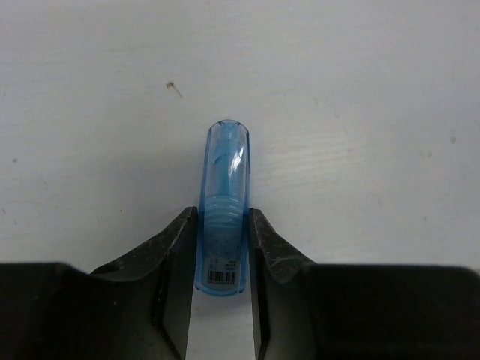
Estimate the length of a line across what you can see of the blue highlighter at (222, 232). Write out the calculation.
Actual size ≈ 8.4 cm
Endpoints: (219, 296), (229, 120)
Size in pixels = √((229 − 219)² + (296 − 120)²) = 176 px
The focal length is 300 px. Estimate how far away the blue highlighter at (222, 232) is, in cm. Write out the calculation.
Distance from the camera = focal length × actual size ÷ size in pixels = 300 × 8.4 ÷ 176 = 14.3 cm
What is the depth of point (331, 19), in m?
0.152
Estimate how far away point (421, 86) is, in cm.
15.4
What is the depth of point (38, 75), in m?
0.147
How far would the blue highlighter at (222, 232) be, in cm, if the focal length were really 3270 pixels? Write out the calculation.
Distance from the camera = focal length × actual size ÷ size in pixels = 3270 × 8.4 ÷ 176 = 156.1 cm
